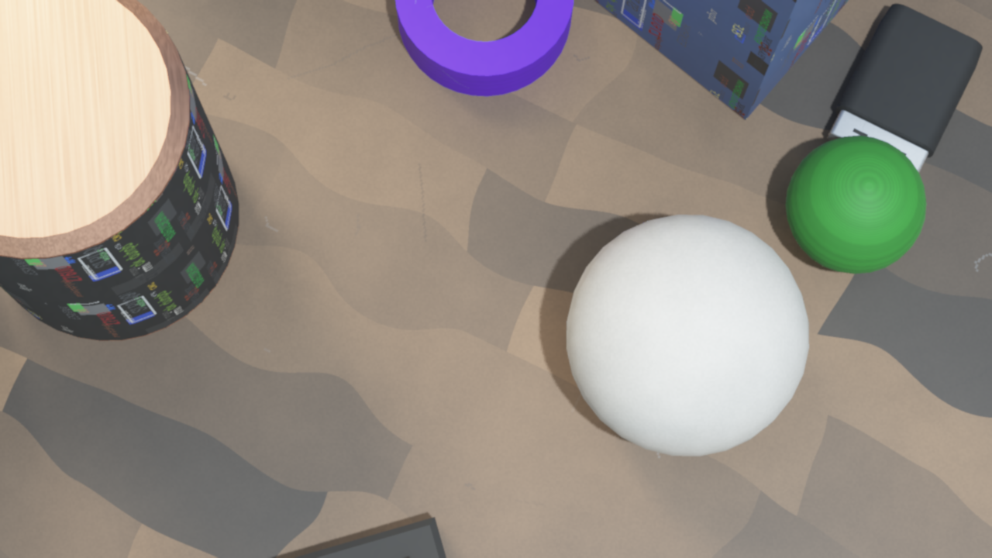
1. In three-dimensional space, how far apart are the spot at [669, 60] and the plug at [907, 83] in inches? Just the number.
2.8
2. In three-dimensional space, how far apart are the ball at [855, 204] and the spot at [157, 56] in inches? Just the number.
7.8
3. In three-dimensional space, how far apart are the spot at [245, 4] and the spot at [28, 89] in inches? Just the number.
5.2
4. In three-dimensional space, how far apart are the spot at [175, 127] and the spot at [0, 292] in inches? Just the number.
5.1
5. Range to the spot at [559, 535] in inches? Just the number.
22.3
